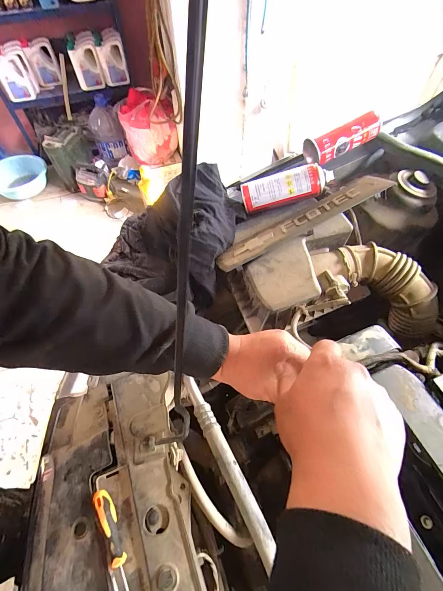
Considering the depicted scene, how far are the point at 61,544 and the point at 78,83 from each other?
214.1 centimetres

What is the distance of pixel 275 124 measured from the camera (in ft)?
4.941

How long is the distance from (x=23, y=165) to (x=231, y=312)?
78.33 inches

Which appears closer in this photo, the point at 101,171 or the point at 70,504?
the point at 70,504

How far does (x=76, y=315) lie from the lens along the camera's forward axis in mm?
284

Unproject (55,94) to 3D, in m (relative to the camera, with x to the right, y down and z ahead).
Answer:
(-0.973, -1.176, 1.705)

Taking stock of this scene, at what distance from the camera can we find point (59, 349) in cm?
29.4

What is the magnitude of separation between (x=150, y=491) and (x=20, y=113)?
2.251 meters

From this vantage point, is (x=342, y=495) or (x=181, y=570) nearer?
(x=342, y=495)

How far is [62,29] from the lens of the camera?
1533 millimetres

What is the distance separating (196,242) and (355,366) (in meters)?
0.352

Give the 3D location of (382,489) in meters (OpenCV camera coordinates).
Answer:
(0.100, 0.120, 0.181)

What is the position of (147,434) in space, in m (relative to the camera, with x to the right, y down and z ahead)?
(-0.109, 0.205, 0.431)

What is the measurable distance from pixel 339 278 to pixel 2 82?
2.090 m

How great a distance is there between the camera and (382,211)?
0.611 meters

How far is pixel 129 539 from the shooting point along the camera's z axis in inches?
14.57

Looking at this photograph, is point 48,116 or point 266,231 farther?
point 48,116

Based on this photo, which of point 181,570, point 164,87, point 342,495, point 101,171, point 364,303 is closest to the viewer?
point 342,495

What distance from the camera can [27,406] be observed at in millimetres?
1194

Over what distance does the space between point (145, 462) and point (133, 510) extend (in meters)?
0.056

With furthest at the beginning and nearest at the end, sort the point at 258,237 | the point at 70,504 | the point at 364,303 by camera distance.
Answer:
1. the point at 364,303
2. the point at 258,237
3. the point at 70,504

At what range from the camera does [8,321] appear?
259 mm

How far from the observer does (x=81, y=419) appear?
18.18 inches
